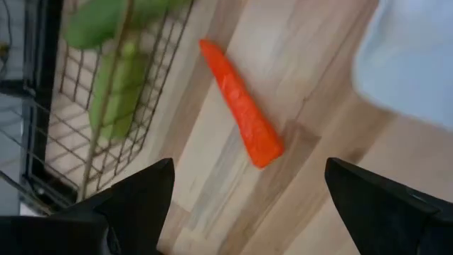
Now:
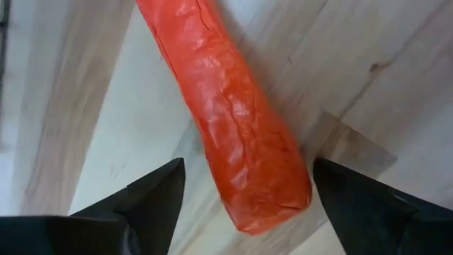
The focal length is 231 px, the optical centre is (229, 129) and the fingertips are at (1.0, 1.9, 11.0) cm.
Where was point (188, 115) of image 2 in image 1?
[232, 125]
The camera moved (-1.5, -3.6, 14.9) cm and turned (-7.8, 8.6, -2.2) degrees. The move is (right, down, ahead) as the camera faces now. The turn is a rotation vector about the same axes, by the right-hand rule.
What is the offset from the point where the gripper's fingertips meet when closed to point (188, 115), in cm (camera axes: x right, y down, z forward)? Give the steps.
Match in image 1: (232, 125)
Lens distortion: small
Without the rotation = (232, 125) rotated by (7.8, -8.6, 2.2) degrees = (198, 92)
Shift in y = 92 - 115 = -23 px
Pixels from centre = 92 - 129 = -37 px
Depth = (focal length * move down - pixels from centre * move ahead) / shift = (231 * (-3.6) - (-37) * 14.9) / (-23) = (-831.6 - (-551.3)) / (-23) = -280.3 / (-23) = 12.2 cm
Right of the camera = (x - centre x) * depth / focal length = (188 - 229) * 12.2 / 231 = -2.2 cm
Down from the camera = (y - centre y) * depth / focal length = (115 - 129) * 12.2 / 231 = -0.7 cm
From the fingertips = (right, down, depth) - fingertips = (-2.2, -0.7, 12.2) - (1.0, 1.9, 11.0) = (-3.2, -2.6, 1.2) cm
Would closing now pinch that exact spot? no
